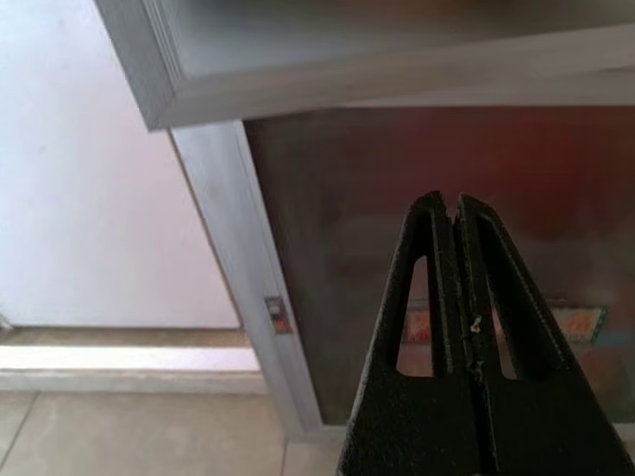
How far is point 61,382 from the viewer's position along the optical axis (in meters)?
1.373

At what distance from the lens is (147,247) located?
1.051 metres

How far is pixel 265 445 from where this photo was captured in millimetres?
1240

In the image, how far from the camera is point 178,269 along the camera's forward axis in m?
1.088

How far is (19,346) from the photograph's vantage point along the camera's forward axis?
128.9cm

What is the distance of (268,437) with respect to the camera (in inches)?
49.11

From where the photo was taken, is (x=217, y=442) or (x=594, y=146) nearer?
(x=594, y=146)

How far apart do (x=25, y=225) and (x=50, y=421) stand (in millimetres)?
534

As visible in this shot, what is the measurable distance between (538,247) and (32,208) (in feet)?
2.704

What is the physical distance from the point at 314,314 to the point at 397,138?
0.315m

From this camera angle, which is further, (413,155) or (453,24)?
(413,155)

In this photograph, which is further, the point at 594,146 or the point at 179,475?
the point at 179,475

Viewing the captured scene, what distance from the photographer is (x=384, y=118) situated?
20.74 inches

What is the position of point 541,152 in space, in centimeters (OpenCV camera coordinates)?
(22.1, -8.5, 52.8)

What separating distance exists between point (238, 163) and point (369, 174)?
0.440 feet

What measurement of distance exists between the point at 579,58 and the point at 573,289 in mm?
376

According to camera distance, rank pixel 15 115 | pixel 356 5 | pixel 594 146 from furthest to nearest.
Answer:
pixel 15 115 > pixel 594 146 > pixel 356 5

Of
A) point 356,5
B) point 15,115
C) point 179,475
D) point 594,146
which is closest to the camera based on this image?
point 356,5

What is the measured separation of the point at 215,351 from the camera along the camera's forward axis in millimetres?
1227

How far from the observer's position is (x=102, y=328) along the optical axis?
126.6 centimetres

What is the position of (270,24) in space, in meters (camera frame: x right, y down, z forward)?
(-0.028, -0.131, 0.350)

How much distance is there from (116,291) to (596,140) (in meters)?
0.945

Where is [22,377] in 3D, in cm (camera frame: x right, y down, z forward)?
(-65.2, 31.2, 137.4)
